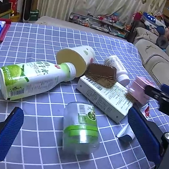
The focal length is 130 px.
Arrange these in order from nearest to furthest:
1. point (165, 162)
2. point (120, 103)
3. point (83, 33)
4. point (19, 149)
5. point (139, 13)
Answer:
point (165, 162) → point (19, 149) → point (120, 103) → point (83, 33) → point (139, 13)

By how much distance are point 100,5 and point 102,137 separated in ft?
9.546

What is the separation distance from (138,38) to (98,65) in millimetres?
2132

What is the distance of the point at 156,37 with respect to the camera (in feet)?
6.580

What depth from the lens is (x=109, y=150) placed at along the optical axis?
19.9 centimetres

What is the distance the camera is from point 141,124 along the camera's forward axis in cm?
8.7

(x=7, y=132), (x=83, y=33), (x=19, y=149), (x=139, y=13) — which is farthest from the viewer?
(x=139, y=13)

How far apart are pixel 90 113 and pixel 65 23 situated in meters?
2.436

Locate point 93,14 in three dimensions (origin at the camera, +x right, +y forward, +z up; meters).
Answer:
(0.208, 2.530, 1.496)

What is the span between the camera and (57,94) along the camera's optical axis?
0.825 ft

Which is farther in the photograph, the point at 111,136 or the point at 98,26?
the point at 98,26

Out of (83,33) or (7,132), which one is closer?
(7,132)

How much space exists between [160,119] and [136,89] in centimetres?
13.4

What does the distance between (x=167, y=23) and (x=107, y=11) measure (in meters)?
1.364

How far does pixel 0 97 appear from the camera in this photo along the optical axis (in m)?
0.199

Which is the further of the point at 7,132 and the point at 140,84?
the point at 140,84

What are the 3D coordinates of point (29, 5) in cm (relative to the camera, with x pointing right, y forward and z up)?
(-98.8, 188.0, 141.8)

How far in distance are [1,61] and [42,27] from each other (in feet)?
0.732

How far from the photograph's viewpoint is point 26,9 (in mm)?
1896

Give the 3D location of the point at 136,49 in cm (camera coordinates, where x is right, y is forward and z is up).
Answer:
(25.4, 57.9, 16.4)

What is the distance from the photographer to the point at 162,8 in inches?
88.23

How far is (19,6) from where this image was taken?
1.832m

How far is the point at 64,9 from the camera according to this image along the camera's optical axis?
2.458 m
